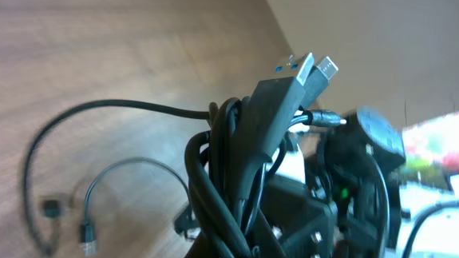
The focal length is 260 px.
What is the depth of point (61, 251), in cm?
24.1
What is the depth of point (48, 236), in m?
0.24
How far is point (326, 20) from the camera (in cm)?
74.9
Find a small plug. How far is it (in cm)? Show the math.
Location: (88, 236)
Opposite edges: (88, 221), (88, 256)
Span in the image = 256 - 221 = 35 px
True span ≈ 3.3 cm
Distance = focal length · true span / span in the image = 260 · 3.3 / 35 = 24.5 cm
